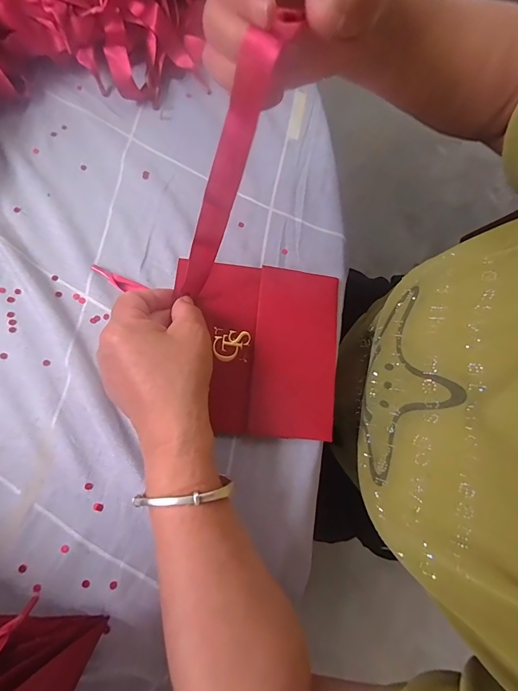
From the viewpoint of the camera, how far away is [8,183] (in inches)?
12.85

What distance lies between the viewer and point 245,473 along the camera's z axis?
0.917ft

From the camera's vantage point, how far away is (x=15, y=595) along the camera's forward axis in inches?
10.02

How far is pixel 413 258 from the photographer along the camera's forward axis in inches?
51.71

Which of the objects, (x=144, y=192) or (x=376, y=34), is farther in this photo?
(x=144, y=192)

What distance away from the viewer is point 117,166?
1.100 feet

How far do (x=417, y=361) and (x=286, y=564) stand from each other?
18.2 centimetres

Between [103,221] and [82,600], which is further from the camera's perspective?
[103,221]

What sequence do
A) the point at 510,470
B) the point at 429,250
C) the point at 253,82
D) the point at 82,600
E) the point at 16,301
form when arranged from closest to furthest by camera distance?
the point at 253,82 → the point at 510,470 → the point at 82,600 → the point at 16,301 → the point at 429,250

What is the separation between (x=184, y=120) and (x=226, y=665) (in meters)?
0.429

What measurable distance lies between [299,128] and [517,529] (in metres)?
0.370

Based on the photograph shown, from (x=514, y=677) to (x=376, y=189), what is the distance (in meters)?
1.211

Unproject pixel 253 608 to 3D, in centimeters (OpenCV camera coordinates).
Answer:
(-0.3, 15.2, 20.8)

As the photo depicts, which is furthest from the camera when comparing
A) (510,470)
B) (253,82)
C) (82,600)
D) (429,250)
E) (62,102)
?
(429,250)

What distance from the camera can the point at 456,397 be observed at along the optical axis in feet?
0.827

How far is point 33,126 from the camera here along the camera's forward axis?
0.346 meters

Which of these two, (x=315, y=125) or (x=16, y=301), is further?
(x=315, y=125)

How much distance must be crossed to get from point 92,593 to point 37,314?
21.9cm

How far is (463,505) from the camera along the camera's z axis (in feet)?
0.733

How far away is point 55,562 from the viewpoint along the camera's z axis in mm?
261

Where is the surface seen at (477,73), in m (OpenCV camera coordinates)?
(0.168, -0.210, 0.270)

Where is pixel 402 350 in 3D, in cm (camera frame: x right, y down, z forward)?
(11.3, 0.4, 28.1)

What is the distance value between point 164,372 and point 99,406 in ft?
0.307
